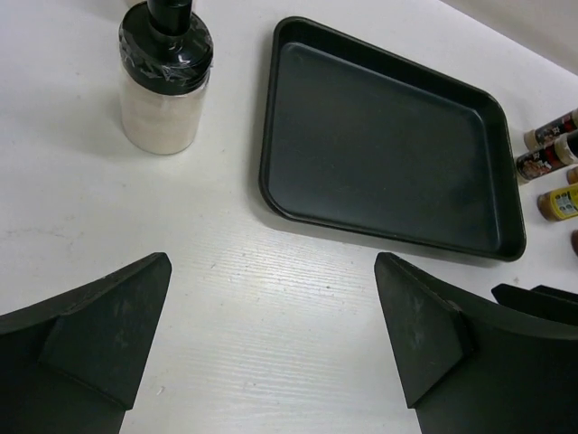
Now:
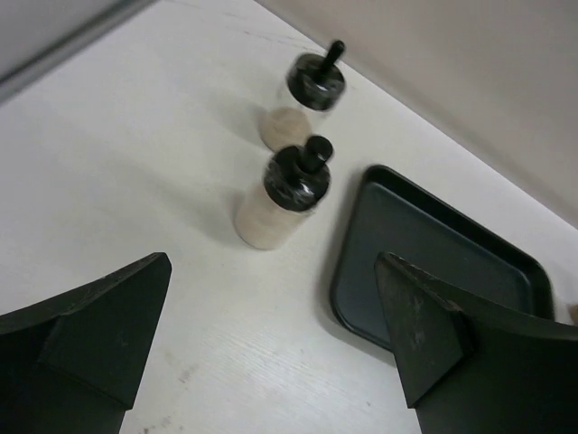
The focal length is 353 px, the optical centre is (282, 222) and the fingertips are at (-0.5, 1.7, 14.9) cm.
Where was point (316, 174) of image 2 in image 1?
[187, 34]
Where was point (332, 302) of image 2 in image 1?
[265, 195]
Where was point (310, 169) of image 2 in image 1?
[173, 28]
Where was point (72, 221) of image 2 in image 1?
out of view
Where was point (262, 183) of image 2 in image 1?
[123, 67]
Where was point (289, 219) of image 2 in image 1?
[182, 107]
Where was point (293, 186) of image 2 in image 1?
[164, 61]
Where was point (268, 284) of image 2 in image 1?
[186, 192]
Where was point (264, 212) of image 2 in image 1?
[143, 105]
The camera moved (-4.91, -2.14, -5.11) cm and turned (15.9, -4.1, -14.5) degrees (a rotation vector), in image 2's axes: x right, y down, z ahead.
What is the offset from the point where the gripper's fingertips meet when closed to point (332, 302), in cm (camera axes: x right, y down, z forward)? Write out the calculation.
Same point in image 1: (265, 195)
Lens distortion: small
Corrected for the turn = (265, 195) rotated by (-15.9, 4.1, 14.5) degrees = (285, 293)
Shift in x = 285 − 332 = -47 px
Pixels from centre = 285 − 282 = 3 px
Depth = (focal length × move right − pixels from centre × move ahead) ÷ shift = (353 × (-4.91) − 3 × (-5.11)) ÷ (-47) = (-1733.23 − (-15.33)) ÷ (-47) = -1717.9 ÷ (-47) = 36.6 cm
Right of the camera = (x − centre x) × depth ÷ focal length = (332 − 282) × 36.6 ÷ 353 = 5.2 cm
Down from the camera = (y − centre y) × depth ÷ focal length = (302 − 222) × 36.6 ÷ 353 = 8.3 cm
From the fingertips = (right, down, depth) − fingertips = (5.2, 8.3, 36.6) − (-0.5, 1.7, 14.9) = (5.7, 6.6, 21.7) cm
Between the fingers? no
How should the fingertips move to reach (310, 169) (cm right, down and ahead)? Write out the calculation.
Same point in image 1: (173, 28)
Lens distortion: small
Corrected for the turn = (173, 28) rotated by (-15.9, 4.1, 14.5) degrees = (244, 127)
Shift in x = 244 − 310 = -66 px
Pixels from centre = 244 − 282 = -38 px
Depth = (focal length × move right − pixels from centre × move ahead) ÷ shift = (353 × (-4.91) − (-38) × (-5.11)) ÷ (-66) = (-1733.23 − 194.18) ÷ (-66) = -1927.41 ÷ (-66) = 29.2 cm
Right of the camera = (x − centre x) × depth ÷ focal length = (310 − 282) × 29.2 ÷ 353 = 2.3 cm
Down from the camera = (y − centre y) × depth ÷ focal length = (169 − 222) × 29.2 ÷ 353 = -4.4 cm
From the fingertips = (right, down, depth) − fingertips = (2.3, -4.4, 29.2) − (-0.5, 1.7, 14.9) = (2.8, -6.1, 14.3) cm
Between the fingers? no
